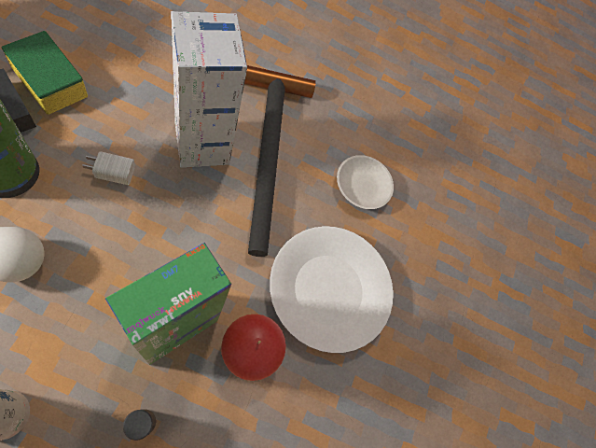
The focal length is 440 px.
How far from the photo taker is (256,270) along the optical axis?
55.8cm

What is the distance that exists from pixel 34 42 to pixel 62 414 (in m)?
0.446

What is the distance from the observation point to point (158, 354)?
455 mm

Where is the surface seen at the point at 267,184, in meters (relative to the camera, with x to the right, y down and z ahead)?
(-0.040, -0.051, 0.578)

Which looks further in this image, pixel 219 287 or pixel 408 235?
pixel 408 235

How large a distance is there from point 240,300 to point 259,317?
0.064m

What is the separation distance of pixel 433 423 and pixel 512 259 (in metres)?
0.268

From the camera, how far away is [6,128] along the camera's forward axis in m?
0.442

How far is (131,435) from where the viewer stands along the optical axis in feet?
1.358

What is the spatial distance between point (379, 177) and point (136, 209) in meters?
0.335

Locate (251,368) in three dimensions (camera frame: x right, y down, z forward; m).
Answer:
(-0.048, 0.149, 0.459)

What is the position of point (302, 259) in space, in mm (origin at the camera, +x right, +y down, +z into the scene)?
(6, 45, 570)

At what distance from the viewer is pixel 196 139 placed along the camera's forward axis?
0.530 metres

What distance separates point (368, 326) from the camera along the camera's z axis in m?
0.550

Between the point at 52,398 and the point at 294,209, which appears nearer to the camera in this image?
the point at 52,398

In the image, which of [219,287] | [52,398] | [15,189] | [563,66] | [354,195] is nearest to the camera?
[219,287]

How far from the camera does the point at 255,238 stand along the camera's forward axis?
0.548m

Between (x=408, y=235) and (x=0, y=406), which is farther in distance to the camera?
(x=408, y=235)

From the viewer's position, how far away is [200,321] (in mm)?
437

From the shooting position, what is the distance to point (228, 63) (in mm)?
426

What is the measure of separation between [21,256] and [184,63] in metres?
0.255

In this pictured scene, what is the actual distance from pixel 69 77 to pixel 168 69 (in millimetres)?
135

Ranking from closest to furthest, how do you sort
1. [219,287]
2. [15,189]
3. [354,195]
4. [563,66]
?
[219,287] → [15,189] → [354,195] → [563,66]
